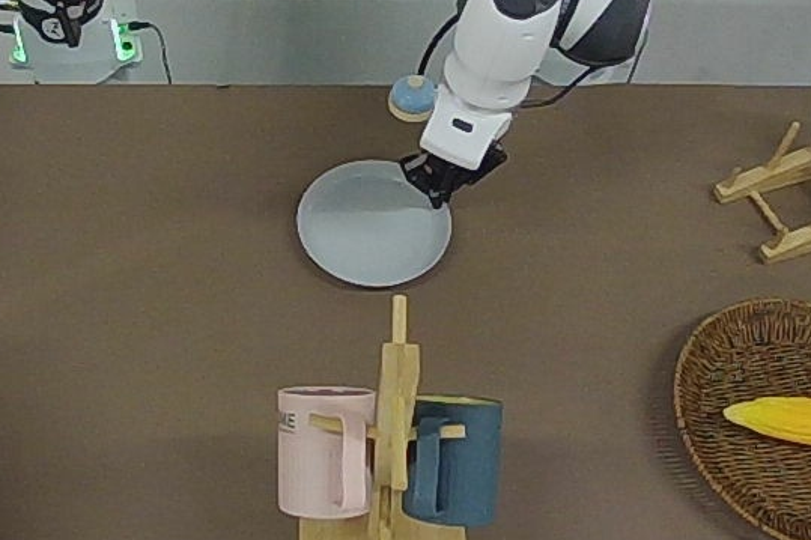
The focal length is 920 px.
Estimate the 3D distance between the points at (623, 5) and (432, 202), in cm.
33.1
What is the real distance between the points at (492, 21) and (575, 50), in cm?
13.6
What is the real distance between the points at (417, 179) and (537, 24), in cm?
26.3
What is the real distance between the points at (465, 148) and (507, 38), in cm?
12.4
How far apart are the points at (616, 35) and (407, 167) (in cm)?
26.7
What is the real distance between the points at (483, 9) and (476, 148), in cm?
14.2
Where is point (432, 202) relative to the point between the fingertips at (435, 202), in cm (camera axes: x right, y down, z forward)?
-0.6, 0.1, -1.9
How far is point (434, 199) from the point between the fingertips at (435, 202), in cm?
2.2
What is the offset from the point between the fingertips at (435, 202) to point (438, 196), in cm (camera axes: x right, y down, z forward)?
0.0, -0.5, -3.2
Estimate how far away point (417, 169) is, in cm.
104.0
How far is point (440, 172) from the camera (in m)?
1.05
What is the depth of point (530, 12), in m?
0.82
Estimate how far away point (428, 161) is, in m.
1.02
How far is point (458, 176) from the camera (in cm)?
106.7
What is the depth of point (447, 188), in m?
1.10
